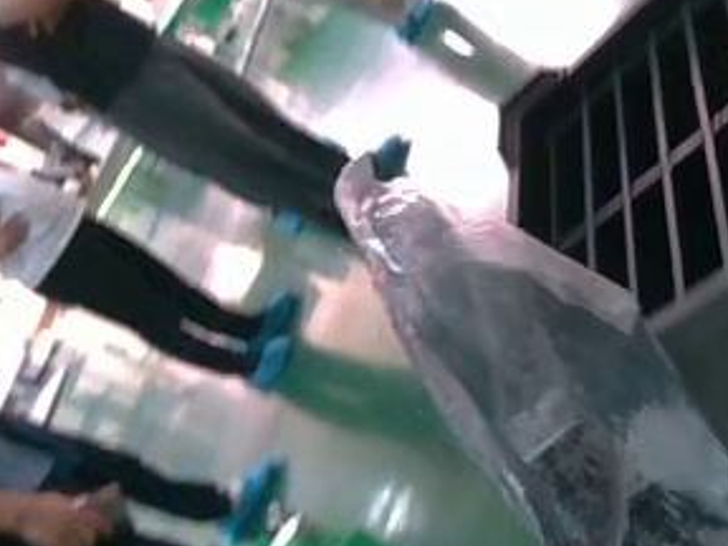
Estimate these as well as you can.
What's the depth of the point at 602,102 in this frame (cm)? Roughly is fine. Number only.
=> 76
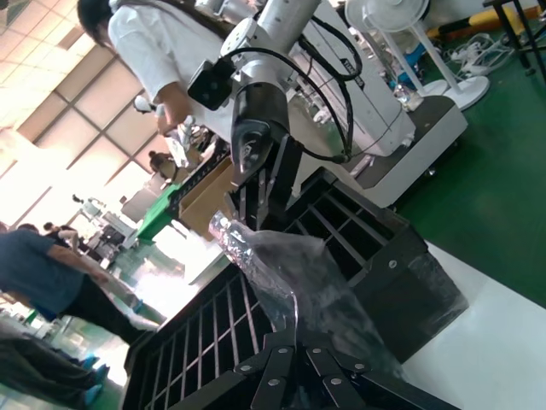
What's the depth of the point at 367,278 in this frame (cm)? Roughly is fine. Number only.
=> 38
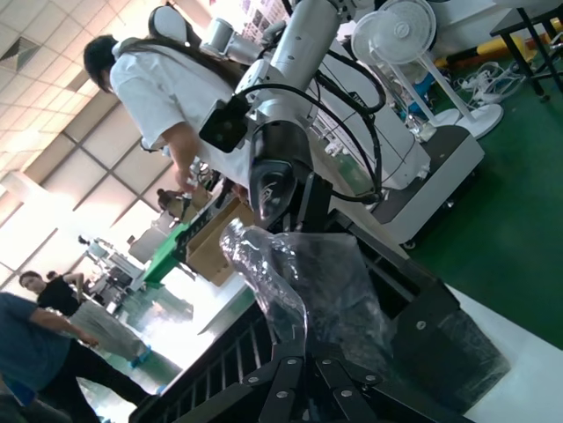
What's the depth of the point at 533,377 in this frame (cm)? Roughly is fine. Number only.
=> 36
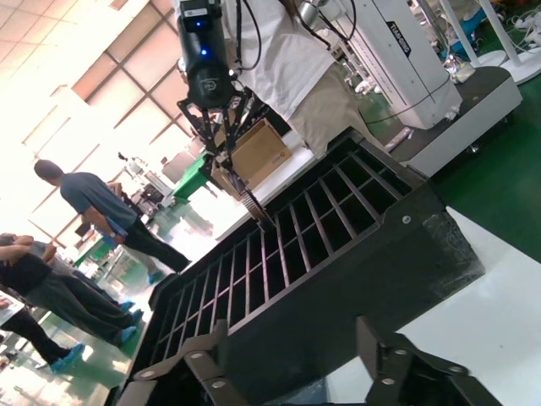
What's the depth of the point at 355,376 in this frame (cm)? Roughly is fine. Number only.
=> 43
